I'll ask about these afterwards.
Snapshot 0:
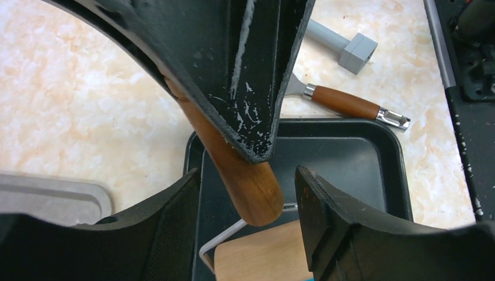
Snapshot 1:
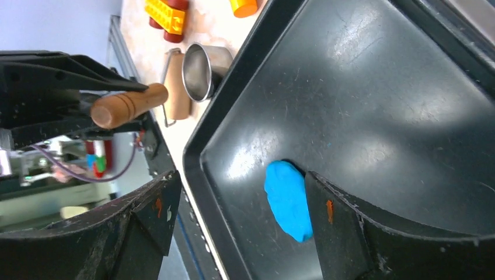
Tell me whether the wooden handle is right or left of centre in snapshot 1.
Left
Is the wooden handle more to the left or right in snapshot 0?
Right
